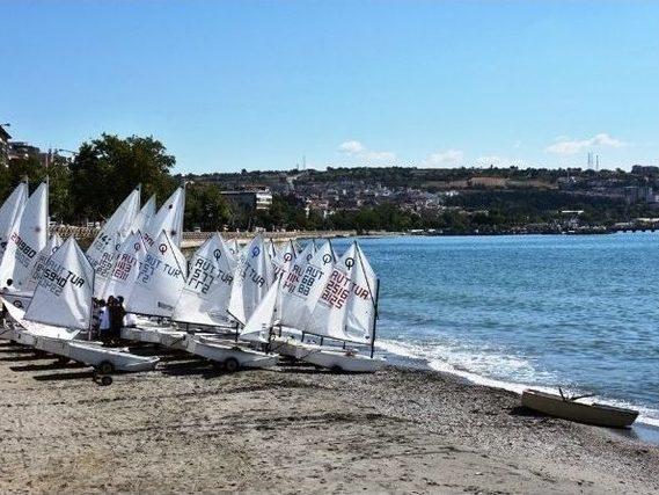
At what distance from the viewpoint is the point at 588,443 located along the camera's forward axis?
16.0 meters

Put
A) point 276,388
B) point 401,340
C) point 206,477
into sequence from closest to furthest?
point 206,477 < point 276,388 < point 401,340

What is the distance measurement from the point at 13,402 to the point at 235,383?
16.2 ft

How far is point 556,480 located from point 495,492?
160cm

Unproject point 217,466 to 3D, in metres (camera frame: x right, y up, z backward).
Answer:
(-1.58, -3.09, -12.27)

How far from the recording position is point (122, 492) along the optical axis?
35.6 ft

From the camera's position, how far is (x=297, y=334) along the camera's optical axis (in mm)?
29193

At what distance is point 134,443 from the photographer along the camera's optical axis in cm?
1337

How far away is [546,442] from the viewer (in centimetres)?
1575

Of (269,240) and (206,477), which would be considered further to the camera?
(269,240)

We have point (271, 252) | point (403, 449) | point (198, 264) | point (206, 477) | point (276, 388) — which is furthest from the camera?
point (271, 252)

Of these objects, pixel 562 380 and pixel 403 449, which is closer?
pixel 403 449

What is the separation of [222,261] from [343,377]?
15.0ft

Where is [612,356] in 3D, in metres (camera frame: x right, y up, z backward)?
(9.70, -3.74, -29.83)

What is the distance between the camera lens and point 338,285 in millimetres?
22733

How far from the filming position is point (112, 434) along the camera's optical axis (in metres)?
13.9

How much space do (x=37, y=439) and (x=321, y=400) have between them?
6.31m

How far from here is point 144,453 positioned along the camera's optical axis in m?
12.8

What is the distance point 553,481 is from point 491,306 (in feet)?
121

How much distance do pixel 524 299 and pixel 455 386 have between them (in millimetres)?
32816

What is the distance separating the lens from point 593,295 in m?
58.7

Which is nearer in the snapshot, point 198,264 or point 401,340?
point 198,264

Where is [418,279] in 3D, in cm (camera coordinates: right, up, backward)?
(747, -272, -7284)
